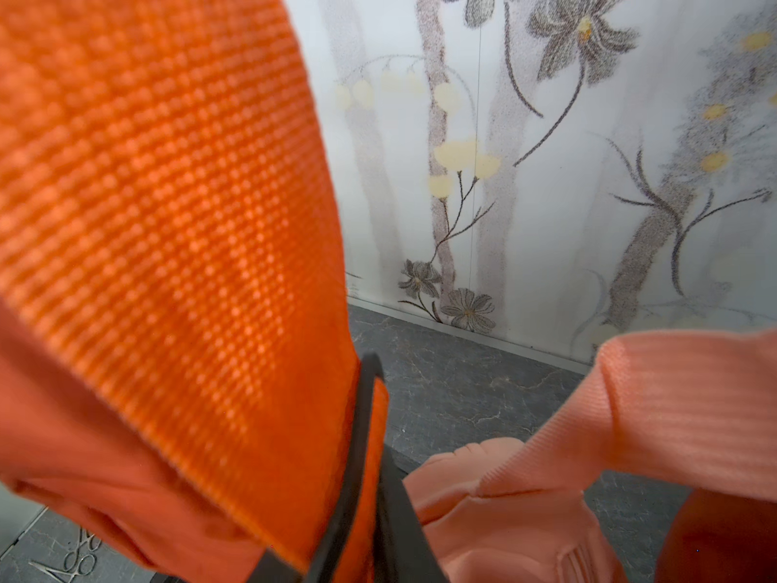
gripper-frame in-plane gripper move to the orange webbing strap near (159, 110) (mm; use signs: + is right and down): (-27, -87)
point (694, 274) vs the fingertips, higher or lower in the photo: higher
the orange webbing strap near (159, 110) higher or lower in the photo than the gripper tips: higher
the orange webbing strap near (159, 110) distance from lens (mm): 47
